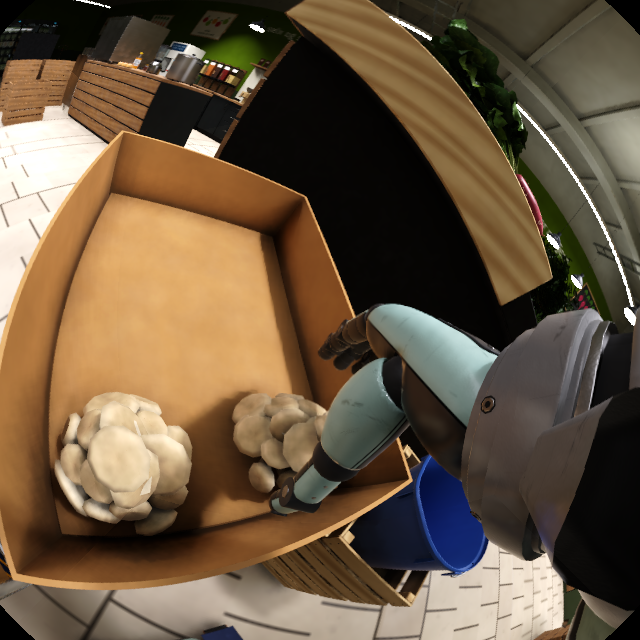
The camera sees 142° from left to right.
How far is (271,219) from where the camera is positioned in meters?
0.391

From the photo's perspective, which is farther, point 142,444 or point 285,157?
point 285,157

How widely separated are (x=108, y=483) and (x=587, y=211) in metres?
6.629

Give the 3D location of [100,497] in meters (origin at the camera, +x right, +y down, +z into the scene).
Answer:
(-0.113, 0.092, 0.075)

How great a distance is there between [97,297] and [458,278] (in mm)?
637

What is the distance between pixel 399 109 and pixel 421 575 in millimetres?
955

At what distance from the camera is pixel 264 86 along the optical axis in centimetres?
41.9

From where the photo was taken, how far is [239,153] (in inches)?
20.34

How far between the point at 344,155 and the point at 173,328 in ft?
1.560

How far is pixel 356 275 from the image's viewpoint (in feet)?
1.950

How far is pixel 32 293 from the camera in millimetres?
89

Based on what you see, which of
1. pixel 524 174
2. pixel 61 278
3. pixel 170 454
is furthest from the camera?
pixel 524 174

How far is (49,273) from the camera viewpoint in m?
0.114

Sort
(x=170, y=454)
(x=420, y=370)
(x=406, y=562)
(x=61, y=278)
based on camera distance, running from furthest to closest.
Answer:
1. (x=406, y=562)
2. (x=61, y=278)
3. (x=170, y=454)
4. (x=420, y=370)

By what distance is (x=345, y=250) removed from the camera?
0.573 meters

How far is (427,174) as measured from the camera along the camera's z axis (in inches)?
19.12

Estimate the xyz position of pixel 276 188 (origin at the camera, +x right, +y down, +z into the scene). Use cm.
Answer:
(-6.4, -19.3, 34.2)

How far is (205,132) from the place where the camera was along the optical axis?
3759 mm

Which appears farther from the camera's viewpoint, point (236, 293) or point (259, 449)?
point (236, 293)

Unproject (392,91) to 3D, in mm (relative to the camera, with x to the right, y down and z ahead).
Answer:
(134, -422, 332)

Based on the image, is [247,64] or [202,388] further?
[247,64]

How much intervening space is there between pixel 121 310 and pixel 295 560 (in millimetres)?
666

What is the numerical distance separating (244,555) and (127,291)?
9.72 inches
